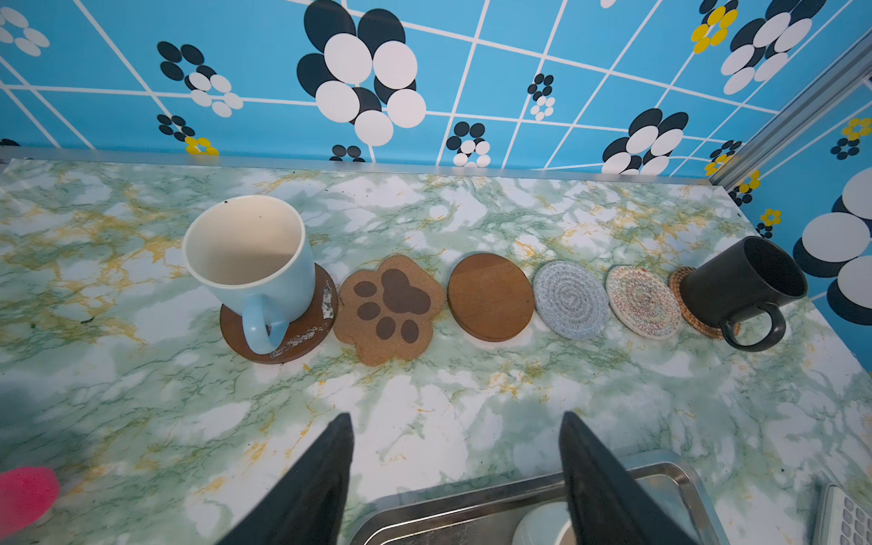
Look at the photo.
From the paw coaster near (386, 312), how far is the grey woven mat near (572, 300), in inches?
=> 9.4 in.
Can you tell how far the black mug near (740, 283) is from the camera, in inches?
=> 14.5 in.
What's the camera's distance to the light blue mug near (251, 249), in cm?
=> 29.0 cm.
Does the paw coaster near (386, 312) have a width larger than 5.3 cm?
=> Yes.
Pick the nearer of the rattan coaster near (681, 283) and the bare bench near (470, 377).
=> The bare bench.
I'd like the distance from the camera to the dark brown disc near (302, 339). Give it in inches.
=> 12.5 in.
